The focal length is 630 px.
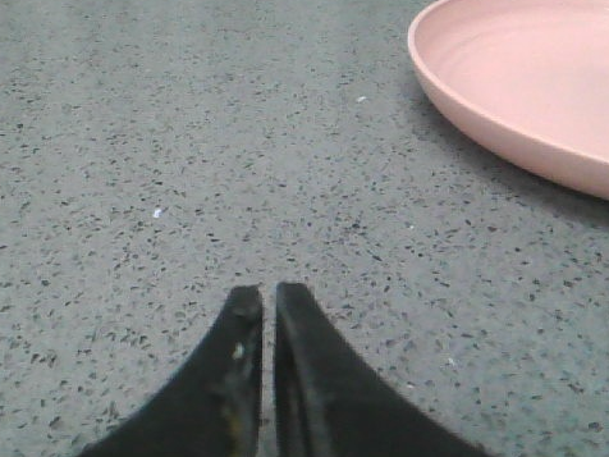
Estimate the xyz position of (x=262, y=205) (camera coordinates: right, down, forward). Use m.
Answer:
(-0.015, -0.008, 0.224)

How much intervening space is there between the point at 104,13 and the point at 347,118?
0.189 meters

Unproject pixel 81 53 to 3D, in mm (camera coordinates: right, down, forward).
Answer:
(-118, -93, 324)

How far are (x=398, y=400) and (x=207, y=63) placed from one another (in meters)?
0.272

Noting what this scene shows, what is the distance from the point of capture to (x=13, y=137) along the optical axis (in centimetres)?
25.2

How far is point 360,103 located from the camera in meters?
0.290

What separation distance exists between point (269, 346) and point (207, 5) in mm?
332

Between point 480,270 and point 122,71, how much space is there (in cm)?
20.3

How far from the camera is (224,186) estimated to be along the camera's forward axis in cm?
23.2

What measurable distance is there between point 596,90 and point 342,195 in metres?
0.152

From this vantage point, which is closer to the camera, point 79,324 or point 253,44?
point 79,324

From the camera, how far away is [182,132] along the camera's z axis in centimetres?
26.2

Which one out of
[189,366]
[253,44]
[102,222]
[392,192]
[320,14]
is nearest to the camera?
[189,366]

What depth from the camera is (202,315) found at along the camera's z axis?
181mm

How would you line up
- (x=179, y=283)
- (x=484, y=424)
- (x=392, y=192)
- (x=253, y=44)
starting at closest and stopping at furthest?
1. (x=484, y=424)
2. (x=179, y=283)
3. (x=392, y=192)
4. (x=253, y=44)

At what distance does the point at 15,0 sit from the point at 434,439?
0.411 meters

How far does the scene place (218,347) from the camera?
88mm

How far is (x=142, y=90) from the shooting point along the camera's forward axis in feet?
0.960

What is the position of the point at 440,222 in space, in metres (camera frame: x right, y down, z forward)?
(0.047, -0.002, 0.221)

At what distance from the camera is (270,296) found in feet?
0.355

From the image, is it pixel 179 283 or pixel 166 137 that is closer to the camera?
pixel 179 283

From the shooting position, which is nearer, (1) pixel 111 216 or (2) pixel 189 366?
(2) pixel 189 366

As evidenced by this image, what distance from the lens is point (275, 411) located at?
4.45 inches
